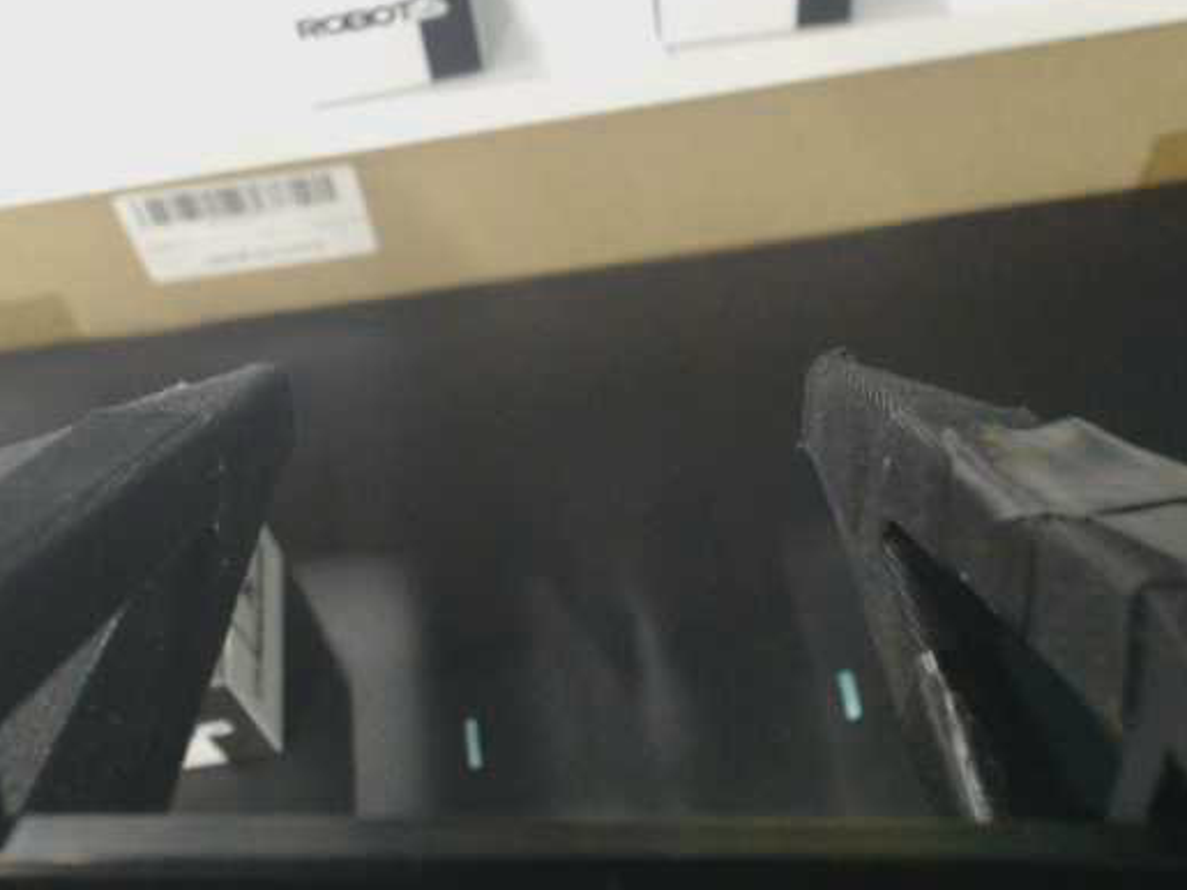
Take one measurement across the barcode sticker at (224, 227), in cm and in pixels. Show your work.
Actual size ≈ 6.9 cm
Edges: (130, 241), (367, 208)
Size in the image = √((367 − 130)² + (241 − 208)²) = 239 px
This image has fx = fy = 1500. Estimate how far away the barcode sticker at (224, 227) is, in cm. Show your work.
Depth = focal length × actual size ÷ size in the image = 1500 × 6.9 ÷ 239 = 43.3 cm
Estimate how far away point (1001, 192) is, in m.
0.453
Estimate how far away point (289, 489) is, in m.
0.432
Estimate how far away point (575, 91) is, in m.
0.373
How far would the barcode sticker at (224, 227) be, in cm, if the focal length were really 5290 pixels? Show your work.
Depth = focal length × actual size ÷ size in the image = 5290 × 6.9 ÷ 239 = 152.7 cm
